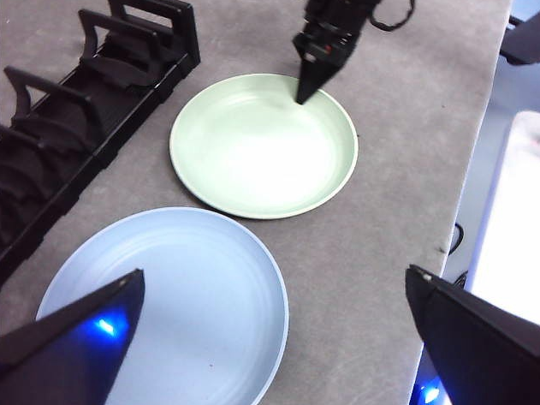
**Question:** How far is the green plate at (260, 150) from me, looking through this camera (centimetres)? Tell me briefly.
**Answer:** Maybe 43.7cm.

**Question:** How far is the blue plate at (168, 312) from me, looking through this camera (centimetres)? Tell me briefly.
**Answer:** Maybe 33.7cm.

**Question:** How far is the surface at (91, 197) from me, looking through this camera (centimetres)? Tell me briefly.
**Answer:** Maybe 40.4cm.

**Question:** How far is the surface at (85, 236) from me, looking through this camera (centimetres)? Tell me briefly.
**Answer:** Maybe 38.0cm.

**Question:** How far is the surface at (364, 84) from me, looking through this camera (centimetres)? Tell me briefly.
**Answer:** Maybe 50.3cm.

